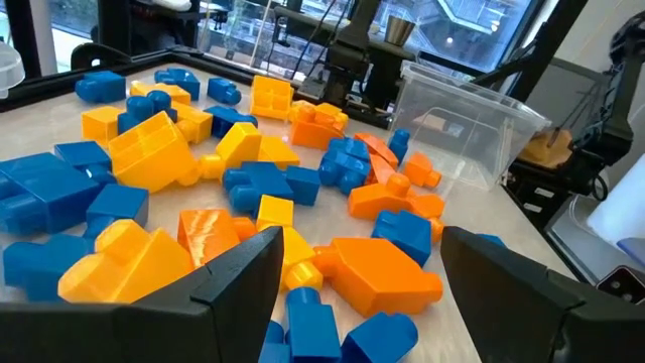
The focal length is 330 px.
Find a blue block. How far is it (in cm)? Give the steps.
Location: (404, 228)
Edges: (378, 215), (430, 247)
Apparent size = √((430 − 378)² + (247 − 215)²) = 61 px
True size ≈ 6.5 cm
Depth = focal length × true size ÷ apparent size = 330 × 6.5 ÷ 61 = 35.2 cm
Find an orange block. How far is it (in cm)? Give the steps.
Location: (379, 280)
Edges: (329, 246), (422, 311)
Apparent size = √((422 − 329)² + (311 − 246)²) = 113 px
True size ≈ 9.9 cm
Depth = focal length × true size ÷ apparent size = 330 × 9.9 ÷ 113 = 28.9 cm
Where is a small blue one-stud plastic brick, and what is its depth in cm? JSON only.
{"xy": [379, 342], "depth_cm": 21.7}
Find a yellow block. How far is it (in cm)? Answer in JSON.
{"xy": [139, 261], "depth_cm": 19.3}
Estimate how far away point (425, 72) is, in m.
0.67
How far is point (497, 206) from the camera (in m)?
0.56
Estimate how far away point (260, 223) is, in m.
0.29
